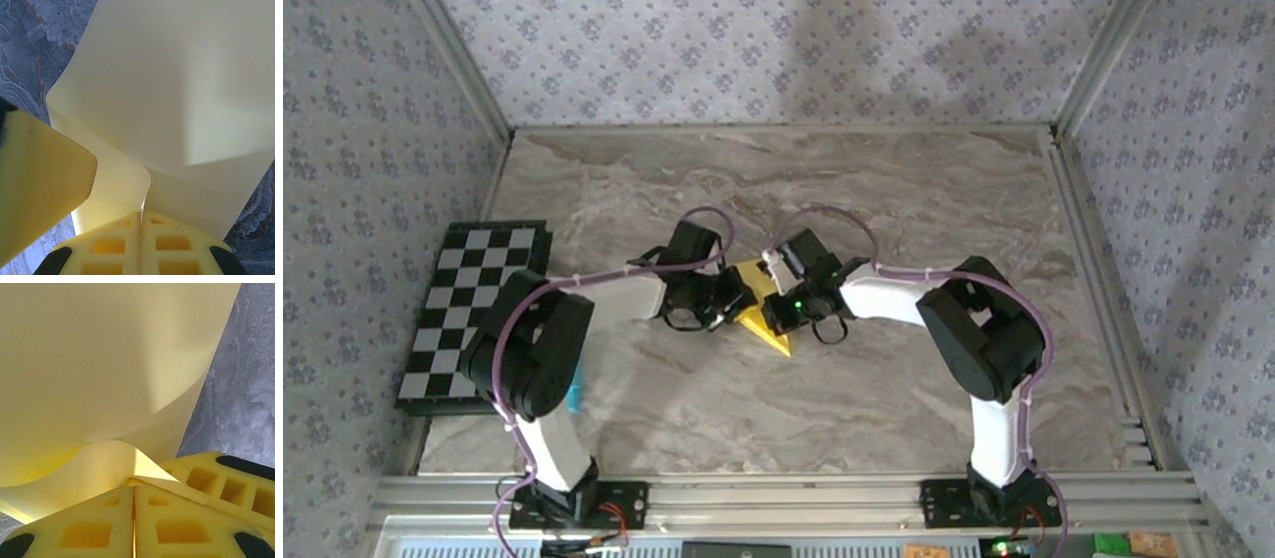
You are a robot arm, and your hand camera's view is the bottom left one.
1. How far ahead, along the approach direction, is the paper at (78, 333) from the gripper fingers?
15 millimeters
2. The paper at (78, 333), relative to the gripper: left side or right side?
left
